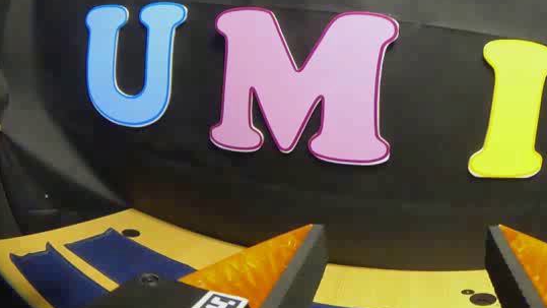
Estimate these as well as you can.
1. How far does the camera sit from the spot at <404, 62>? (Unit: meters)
0.539
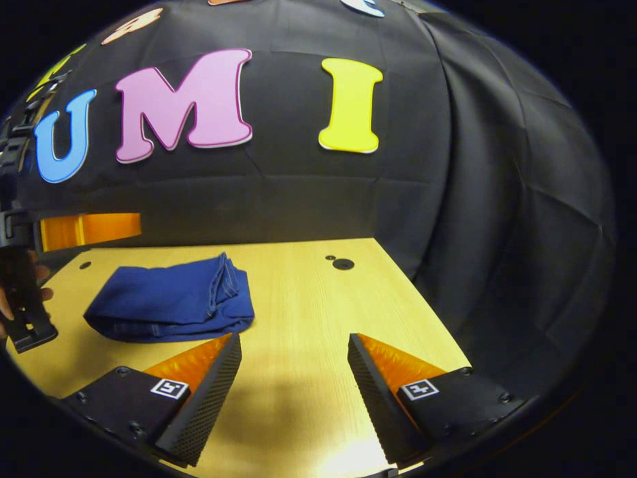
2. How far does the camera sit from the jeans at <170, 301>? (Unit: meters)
0.339
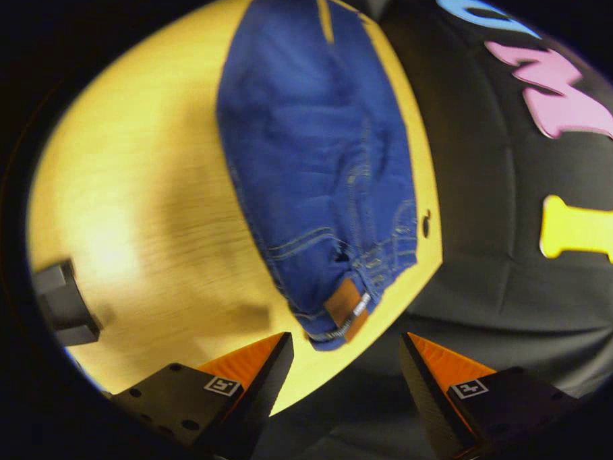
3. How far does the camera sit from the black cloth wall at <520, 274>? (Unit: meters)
0.363
